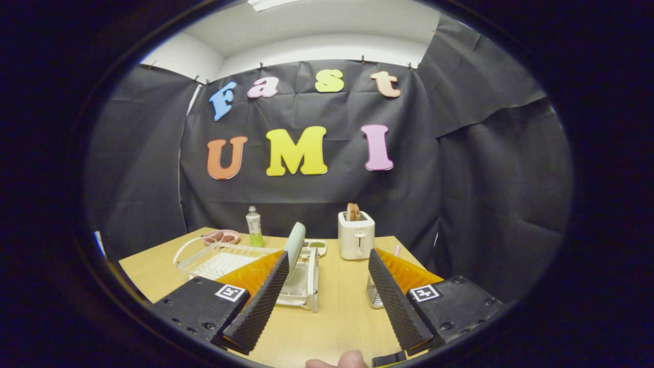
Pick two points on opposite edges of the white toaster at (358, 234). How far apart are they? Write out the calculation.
True size ≈ 12.5 cm
Edge pixels: (338, 235), (374, 234)
Apparent size = √((374 − 338)² + (235 − 234)²) = 36 px
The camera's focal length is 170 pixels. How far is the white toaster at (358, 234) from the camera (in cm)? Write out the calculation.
Depth = focal length × true size ÷ apparent size = 170 × 12.5 ÷ 36 = 59.0 cm
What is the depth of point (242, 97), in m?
0.811
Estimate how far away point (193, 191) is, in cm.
81.6
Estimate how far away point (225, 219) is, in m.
0.855
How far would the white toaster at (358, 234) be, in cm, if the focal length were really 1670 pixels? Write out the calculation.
Depth = focal length × true size ÷ apparent size = 1670 × 12.5 ÷ 36 = 579.9 cm
